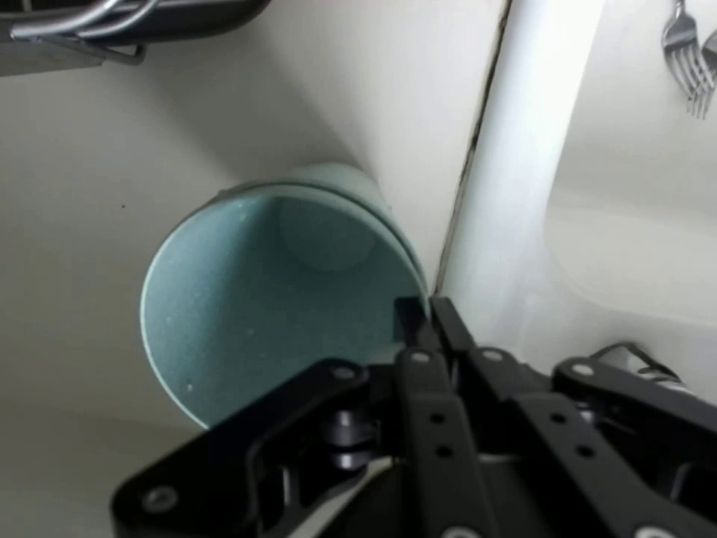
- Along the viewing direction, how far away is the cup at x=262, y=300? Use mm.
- That's 233mm.
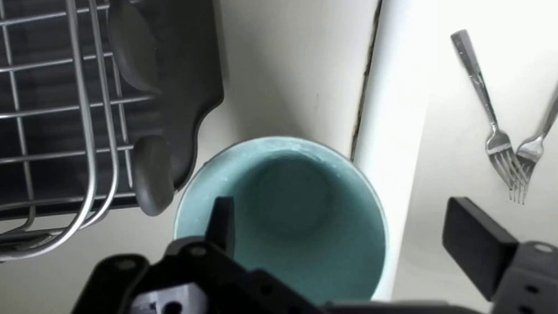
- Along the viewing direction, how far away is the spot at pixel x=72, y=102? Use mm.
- That's 275mm.
